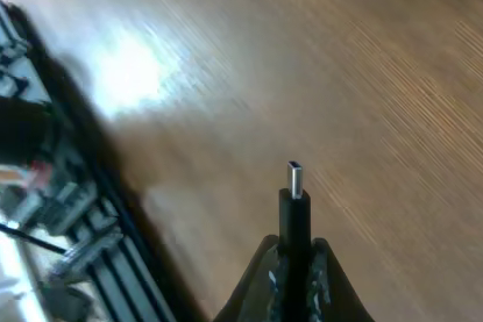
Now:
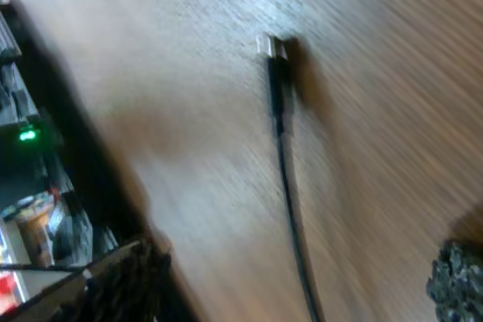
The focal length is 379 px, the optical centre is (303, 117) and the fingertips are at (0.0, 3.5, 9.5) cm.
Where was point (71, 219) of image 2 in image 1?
[75, 184]
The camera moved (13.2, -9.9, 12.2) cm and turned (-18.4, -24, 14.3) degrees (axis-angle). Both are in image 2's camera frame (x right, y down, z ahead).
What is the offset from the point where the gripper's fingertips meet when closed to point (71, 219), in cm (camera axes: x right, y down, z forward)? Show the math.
Match in image 1: (75, 184)
Lens distortion: small
Without the rotation = (75, 184) rotated by (18.4, 24, -14.3) degrees = (263, 88)
Disparity in x = 263 - 71 = 192 px
Pixels from centre = 263 - 303 = -40 px
Depth = (focal length * move right - pixels from centre * move ahead) / disparity = (379 * 13.2 - (-40) * 12.2) / 192 = (5002.8 - (-488)) / 192 = 5490.8 / 192 = 28.6 cm
Right of the camera ≈ -17.7 cm
Down from the camera ≈ 7.8 cm
Offset = (right, down, depth) - fingertips = (-17.7, 7.8, 28.6) - (0.0, 3.5, 9.5) = (-17.7, 4.3, 19.1) cm
If I closed now, would that point be between the fingertips? no
